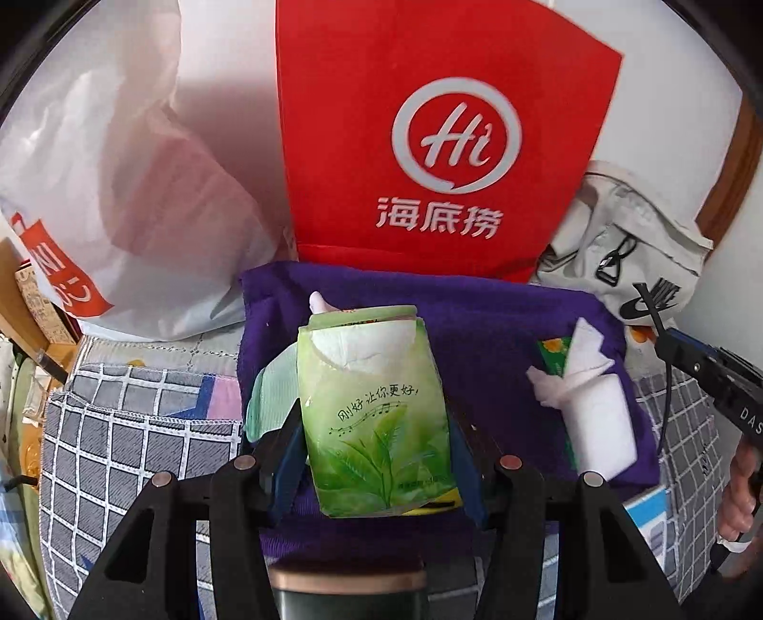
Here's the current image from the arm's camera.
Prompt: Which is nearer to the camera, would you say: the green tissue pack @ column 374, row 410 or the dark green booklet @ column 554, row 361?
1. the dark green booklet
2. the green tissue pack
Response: 2

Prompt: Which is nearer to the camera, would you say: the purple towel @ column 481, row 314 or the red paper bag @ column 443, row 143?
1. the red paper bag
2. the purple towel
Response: 1

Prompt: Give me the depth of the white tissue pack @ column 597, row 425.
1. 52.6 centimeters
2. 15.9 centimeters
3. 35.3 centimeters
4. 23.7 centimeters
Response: 2

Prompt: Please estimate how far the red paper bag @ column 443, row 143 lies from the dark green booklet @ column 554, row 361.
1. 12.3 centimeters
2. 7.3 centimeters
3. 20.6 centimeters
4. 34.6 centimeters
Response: 3

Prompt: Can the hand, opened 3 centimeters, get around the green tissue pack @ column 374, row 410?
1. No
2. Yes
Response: 1

